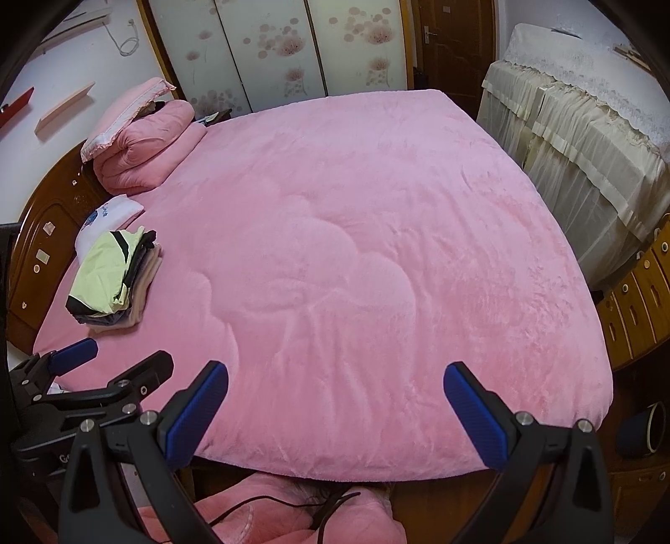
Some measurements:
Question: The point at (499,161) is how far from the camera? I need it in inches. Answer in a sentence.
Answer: The z-distance from the camera to the point at (499,161) is 25.3 in.

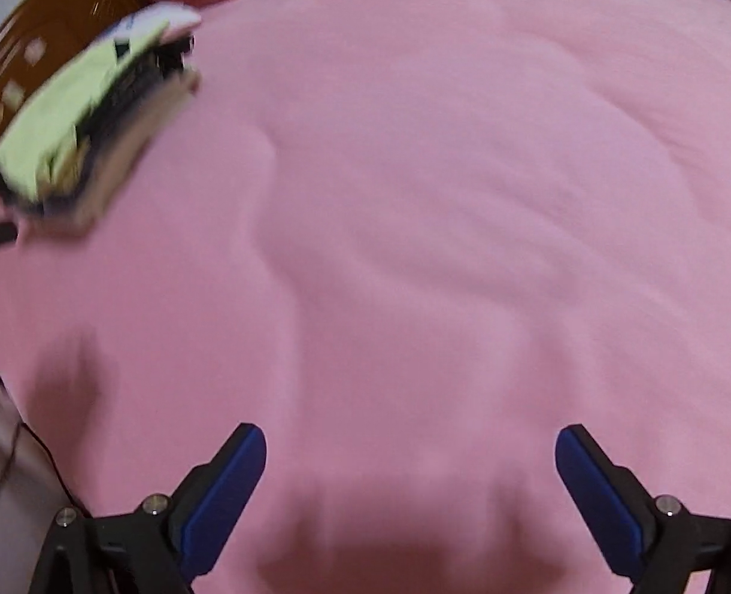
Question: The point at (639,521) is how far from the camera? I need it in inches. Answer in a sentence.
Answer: The z-distance from the camera to the point at (639,521) is 2.2 in.

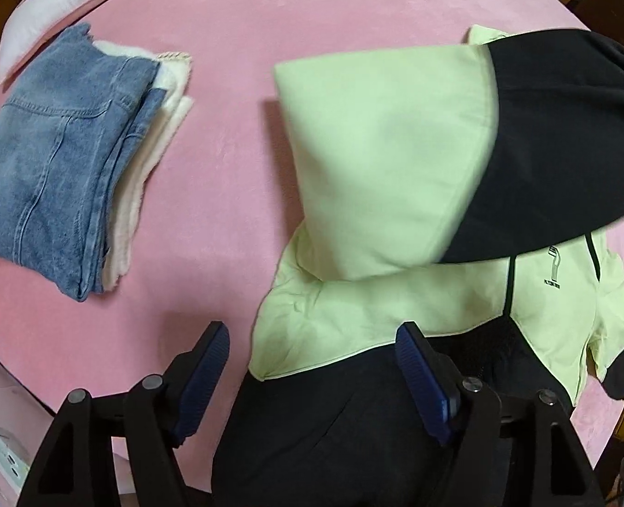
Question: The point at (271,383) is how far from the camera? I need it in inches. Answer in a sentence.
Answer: The z-distance from the camera to the point at (271,383) is 10.2 in.

